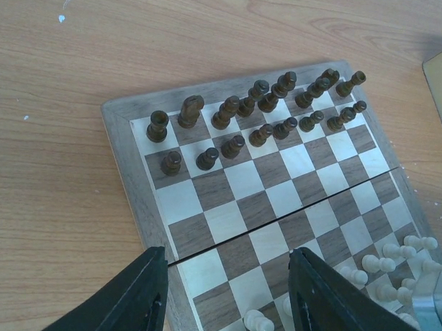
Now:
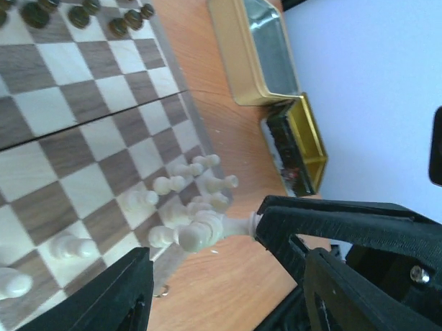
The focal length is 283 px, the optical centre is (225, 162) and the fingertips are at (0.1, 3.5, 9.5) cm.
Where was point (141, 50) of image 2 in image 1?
[353, 137]
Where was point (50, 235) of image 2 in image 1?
[282, 292]
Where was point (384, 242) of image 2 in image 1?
out of view
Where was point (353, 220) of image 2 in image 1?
out of view
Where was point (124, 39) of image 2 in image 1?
[339, 132]
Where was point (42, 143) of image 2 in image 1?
[280, 223]
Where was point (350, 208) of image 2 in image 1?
out of view
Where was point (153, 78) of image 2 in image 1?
[364, 160]
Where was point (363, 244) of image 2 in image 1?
out of view
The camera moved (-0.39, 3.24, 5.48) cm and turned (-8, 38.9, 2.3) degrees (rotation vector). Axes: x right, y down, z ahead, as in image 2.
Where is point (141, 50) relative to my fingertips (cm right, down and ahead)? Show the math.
Match in image 1: (353, 137)
Lens distortion: small
With the camera's turn undone = (353, 137) rotated by (8, -38.9, -2.3) degrees = (150, 97)
Shift in y = 97 - 50 = 47 px
Pixels from centre = 97 - 162 = -65 px
Depth = (focal length · move down - pixels from centre · move ahead) / shift = (283 · 3.24 - (-65) · 5.48) / 47 = (916.92 - (-356.2)) / 47 = 1273.12 / 47 = 27.1 cm
Right of the camera ≈ -8.1 cm
Down from the camera ≈ -10.9 cm
Offset = (right, down, depth) - fingertips = (-8.1, -10.9, 27.1) - (0.1, 3.5, 9.5) = (-8.2, -14.4, 17.6) cm
Between the fingers? no
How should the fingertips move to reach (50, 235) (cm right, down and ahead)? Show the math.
Match in image 1: (282, 292)
Lens distortion: small, but the shift is too small to rely on once the turn is undone
Depth ≈ 17.0 cm
Right of the camera ≈ -10.7 cm
Down from the camera ≈ 4.4 cm
Offset = (right, down, depth) - fingertips = (-10.7, 4.4, 17.0) - (0.1, 3.5, 9.5) = (-10.8, 0.9, 7.5) cm
Between the fingers? no
